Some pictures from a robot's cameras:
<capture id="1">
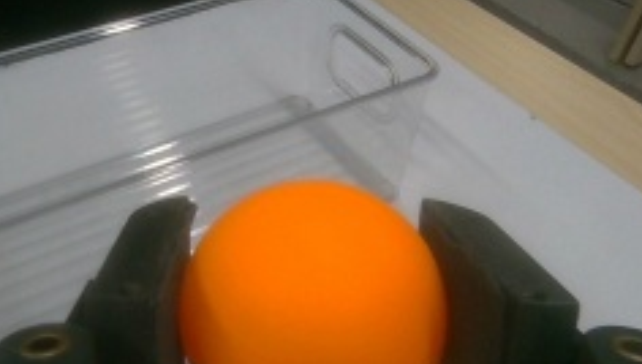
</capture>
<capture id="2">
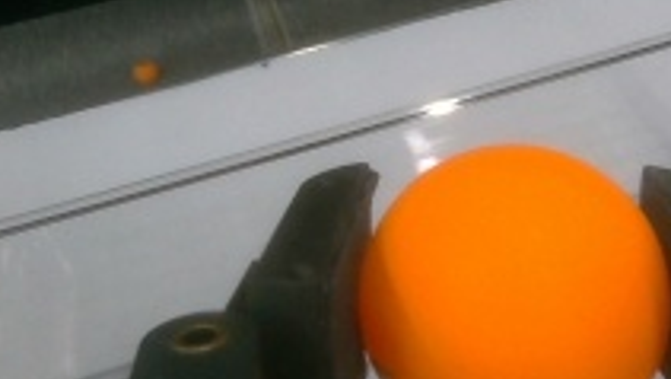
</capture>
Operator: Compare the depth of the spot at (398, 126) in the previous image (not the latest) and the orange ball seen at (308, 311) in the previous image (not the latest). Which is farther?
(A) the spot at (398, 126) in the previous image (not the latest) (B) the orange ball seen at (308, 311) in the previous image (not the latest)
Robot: A
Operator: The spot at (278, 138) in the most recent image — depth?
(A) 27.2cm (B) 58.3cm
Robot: A
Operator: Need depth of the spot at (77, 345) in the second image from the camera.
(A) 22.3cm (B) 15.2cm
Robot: A
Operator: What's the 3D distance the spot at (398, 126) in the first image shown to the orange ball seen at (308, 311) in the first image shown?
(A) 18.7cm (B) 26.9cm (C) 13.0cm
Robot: A
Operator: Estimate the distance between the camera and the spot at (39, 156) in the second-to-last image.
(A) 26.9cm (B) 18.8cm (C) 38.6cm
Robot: A
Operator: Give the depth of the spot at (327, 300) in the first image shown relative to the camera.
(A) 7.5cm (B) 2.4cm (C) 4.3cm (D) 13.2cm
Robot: A
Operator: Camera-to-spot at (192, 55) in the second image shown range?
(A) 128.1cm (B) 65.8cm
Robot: A
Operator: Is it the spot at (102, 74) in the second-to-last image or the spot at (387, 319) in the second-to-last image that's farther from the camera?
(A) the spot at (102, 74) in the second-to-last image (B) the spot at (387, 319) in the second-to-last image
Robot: A
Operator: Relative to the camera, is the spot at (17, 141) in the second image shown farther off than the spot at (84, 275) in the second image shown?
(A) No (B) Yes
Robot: B
